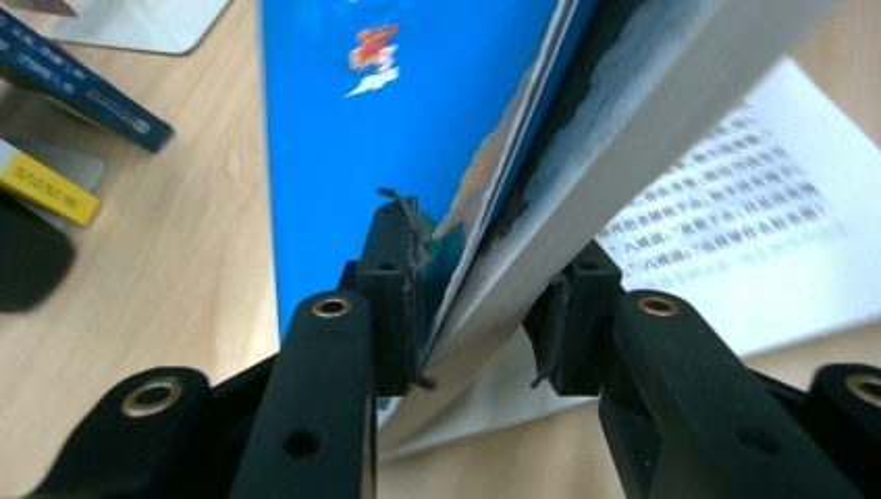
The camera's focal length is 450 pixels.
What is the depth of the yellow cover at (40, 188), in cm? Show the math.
Actual size ≈ 1.4 cm
Edge pixels: (33, 202), (51, 171)
Size in the image = √((51 - 33)² + (202 - 171)²) = 36 px
Depth = focal length × actual size / size in the image = 450 × 1.4 / 36 = 17.5 cm
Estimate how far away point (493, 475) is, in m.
0.126
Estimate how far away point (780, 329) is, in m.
0.119
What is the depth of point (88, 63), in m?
0.271
